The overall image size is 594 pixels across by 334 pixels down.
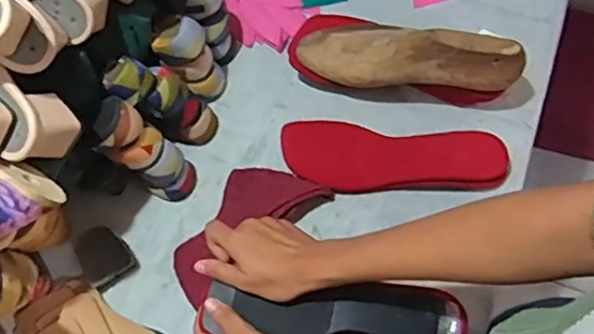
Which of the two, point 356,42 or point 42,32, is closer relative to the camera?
point 42,32

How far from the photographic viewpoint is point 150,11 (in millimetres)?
685

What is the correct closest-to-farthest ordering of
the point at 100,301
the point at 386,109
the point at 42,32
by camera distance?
the point at 42,32, the point at 100,301, the point at 386,109

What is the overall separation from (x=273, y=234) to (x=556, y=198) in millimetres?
244

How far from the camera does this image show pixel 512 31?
77.1 cm

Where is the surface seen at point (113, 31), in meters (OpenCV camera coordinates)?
(-0.201, -0.149, 0.648)

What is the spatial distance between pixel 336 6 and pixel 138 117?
31.6cm

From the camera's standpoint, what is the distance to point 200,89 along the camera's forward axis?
0.735 m

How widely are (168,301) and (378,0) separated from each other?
0.458 metres

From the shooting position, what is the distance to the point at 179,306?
0.673m

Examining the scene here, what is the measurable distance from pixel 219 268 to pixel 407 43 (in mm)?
298

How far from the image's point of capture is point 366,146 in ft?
2.282

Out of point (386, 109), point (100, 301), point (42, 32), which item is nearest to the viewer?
point (42, 32)

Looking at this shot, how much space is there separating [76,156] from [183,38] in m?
0.180

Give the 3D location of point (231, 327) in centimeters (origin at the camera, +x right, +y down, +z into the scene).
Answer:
(-6.1, 14.2, 55.3)

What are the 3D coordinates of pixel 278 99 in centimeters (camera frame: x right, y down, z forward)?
(-2.5, -8.6, 76.1)

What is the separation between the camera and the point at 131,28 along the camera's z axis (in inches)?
25.81

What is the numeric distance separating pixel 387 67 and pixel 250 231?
0.245 metres

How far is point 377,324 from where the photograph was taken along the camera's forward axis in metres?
0.561

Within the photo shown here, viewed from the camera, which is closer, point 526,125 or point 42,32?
point 42,32

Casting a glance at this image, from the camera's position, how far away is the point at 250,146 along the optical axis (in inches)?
28.77

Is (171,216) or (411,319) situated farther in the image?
(171,216)

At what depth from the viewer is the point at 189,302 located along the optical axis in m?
0.673
